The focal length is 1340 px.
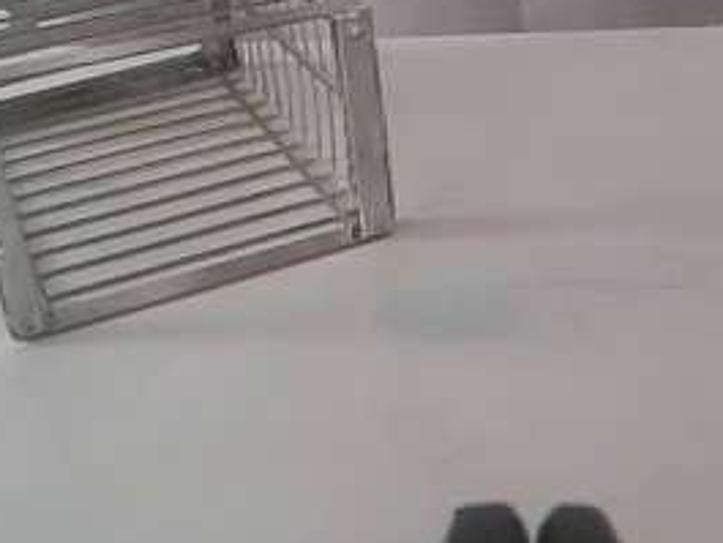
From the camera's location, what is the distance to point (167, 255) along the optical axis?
1.828 feet

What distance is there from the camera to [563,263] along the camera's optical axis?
523 mm

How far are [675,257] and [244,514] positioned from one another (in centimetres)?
20.6

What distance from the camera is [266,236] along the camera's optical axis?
0.563 metres

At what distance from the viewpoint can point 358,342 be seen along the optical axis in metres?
0.488

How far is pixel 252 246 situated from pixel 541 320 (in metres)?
0.132

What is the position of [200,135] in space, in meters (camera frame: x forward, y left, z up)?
(0.658, 0.077, 0.066)

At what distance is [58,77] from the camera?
73.9 cm

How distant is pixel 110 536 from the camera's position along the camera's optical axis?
0.410m

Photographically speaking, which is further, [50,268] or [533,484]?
[50,268]

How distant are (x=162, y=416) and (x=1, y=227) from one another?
93mm

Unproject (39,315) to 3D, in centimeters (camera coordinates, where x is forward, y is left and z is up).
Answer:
(50.9, 11.7, -1.6)

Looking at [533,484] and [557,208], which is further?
[557,208]

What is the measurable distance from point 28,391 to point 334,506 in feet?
0.430

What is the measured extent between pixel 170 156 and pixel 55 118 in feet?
0.279

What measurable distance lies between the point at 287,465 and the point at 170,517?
0.040m

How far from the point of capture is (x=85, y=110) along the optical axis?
69.6 cm

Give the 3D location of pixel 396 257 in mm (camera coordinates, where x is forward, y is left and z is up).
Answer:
(541, -14, 6)

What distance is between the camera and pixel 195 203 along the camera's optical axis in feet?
1.949

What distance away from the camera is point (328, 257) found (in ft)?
1.794
